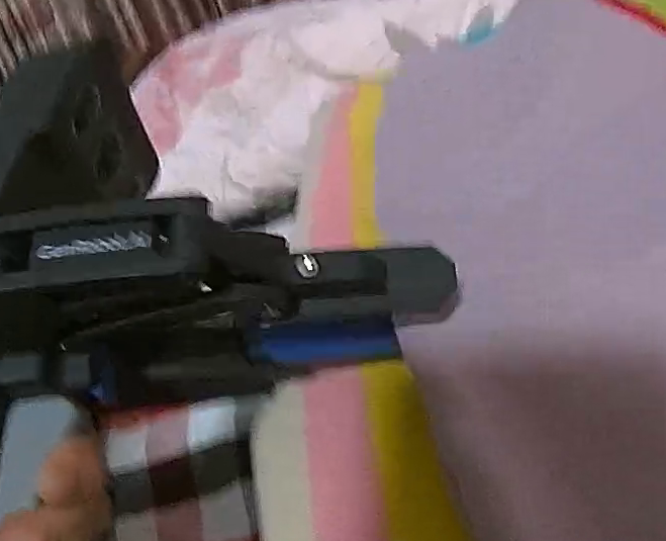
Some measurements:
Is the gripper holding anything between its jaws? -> No, nothing visible
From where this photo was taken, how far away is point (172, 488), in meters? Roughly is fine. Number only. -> 0.48
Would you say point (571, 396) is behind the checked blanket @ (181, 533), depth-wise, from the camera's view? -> no
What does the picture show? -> A black gripper with a blue part is held over colourful fabrics, including a lilac one with yellow and pink stripes, a checked cloth and a crumpled white and pink one.
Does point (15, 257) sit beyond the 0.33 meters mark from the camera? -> no
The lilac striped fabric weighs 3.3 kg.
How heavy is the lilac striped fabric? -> 3.3 kg
